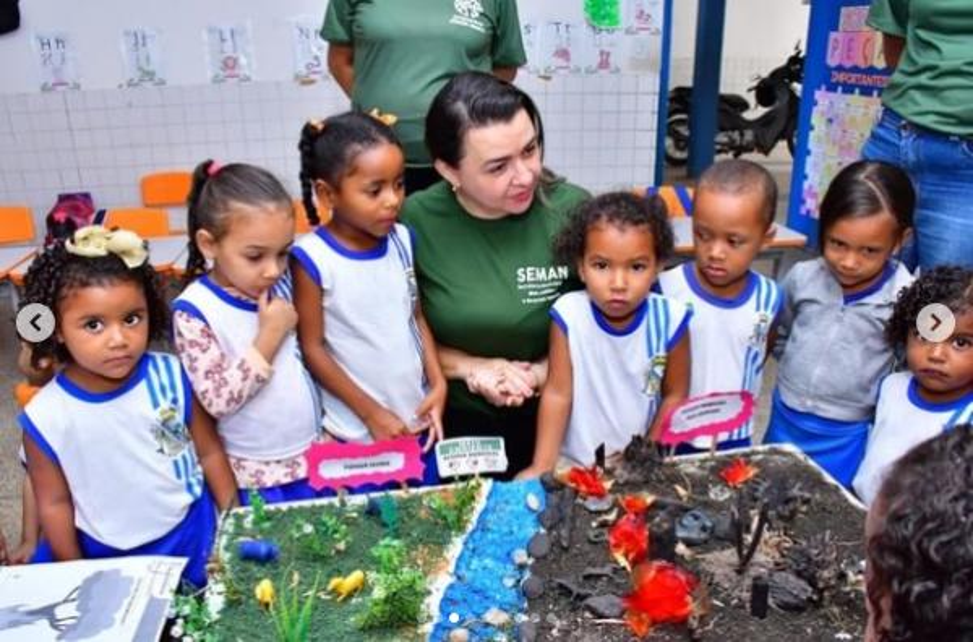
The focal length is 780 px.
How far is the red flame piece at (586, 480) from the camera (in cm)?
153.4
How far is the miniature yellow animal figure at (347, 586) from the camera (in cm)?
128.1
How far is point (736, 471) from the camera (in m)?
1.561
